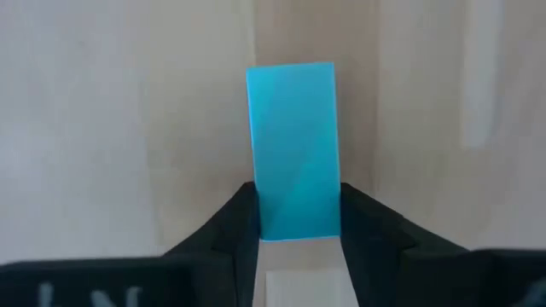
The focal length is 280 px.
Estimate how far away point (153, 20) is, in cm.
10.0
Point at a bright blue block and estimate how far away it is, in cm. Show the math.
Pixel: (291, 89)
Endpoints: (289, 65), (302, 238)
Span in the image = sqrt((302 - 289)**2 + (238 - 65)**2) = 173 px
Actual span ~ 5.7 cm
Distance from the camera = focal length * actual span / span in the image = 280 * 5.7 / 173 = 9.2 cm
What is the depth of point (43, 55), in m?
0.10
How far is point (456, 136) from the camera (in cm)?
10.1
